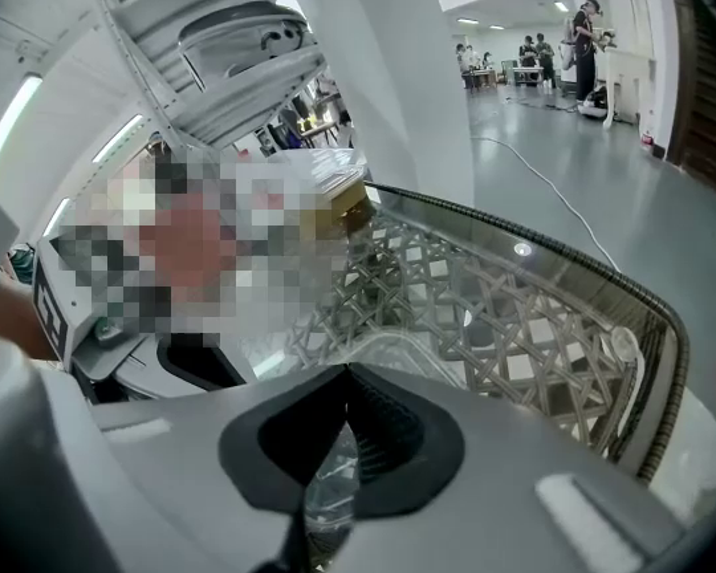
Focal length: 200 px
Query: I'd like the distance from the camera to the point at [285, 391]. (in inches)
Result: Roughly 3.0 in.
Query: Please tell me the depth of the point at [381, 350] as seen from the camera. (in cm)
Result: Roughly 19.6 cm.
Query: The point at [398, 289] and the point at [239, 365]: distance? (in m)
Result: Roughly 0.179 m.
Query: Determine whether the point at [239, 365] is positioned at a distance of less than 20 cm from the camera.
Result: Yes.
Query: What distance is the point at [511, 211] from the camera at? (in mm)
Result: Roughly 700 mm.
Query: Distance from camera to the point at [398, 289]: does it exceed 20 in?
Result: No.
